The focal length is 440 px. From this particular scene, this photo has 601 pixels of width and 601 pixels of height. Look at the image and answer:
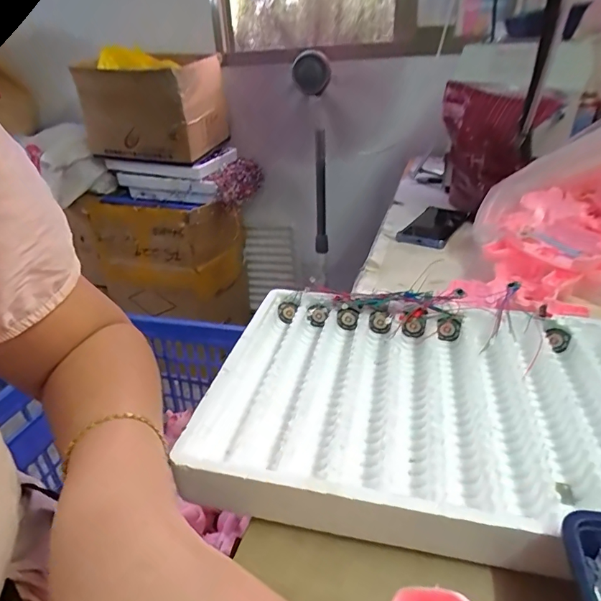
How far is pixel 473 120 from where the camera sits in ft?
2.550

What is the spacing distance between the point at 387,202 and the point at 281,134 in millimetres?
376

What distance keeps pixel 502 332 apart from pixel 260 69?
107.4 centimetres

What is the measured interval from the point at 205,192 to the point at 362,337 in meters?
1.038

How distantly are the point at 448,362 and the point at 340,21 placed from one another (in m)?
1.369

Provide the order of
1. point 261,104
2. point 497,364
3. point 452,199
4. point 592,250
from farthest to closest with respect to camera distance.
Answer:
point 261,104, point 452,199, point 592,250, point 497,364

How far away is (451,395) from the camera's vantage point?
384mm

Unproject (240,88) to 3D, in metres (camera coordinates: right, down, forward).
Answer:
(-0.179, -0.629, 1.315)

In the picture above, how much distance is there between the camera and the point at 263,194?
61.90 inches

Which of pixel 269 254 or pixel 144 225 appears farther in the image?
pixel 269 254

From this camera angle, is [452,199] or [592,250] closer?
[592,250]

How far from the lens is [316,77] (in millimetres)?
1065

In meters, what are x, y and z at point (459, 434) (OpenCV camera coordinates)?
(0.122, 0.103, 0.340)

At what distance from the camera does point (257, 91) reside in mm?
1262

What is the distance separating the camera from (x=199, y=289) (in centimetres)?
138.6

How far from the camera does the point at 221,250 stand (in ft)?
4.283

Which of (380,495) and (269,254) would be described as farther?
(269,254)

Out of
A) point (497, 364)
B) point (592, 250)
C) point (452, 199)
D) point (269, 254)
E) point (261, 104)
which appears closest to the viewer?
point (497, 364)

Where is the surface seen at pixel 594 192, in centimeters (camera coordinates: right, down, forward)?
(42.3, -15.6, 64.4)

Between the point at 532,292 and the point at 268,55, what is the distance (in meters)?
0.993

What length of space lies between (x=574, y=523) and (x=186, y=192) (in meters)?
1.325

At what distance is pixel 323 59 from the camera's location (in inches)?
40.90

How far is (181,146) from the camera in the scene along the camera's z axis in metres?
1.283
